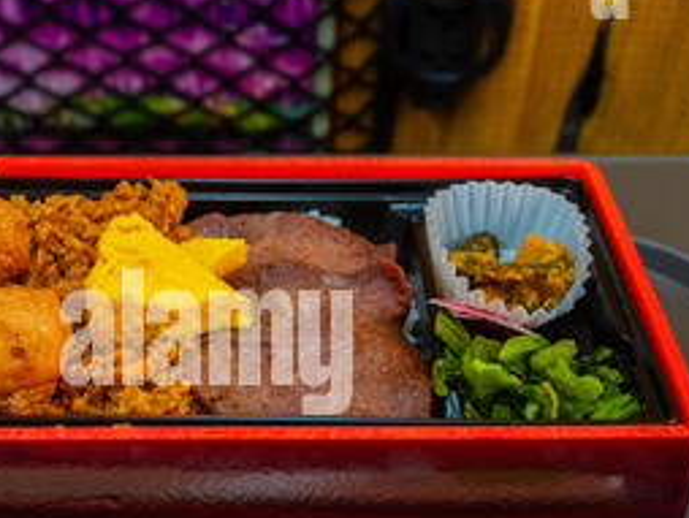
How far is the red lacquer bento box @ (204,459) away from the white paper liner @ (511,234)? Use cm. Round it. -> It comes to 13 centimetres.
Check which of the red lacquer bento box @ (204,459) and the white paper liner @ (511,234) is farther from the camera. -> The white paper liner, by depth.
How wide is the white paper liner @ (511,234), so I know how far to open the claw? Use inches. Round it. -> Just about 2 inches.
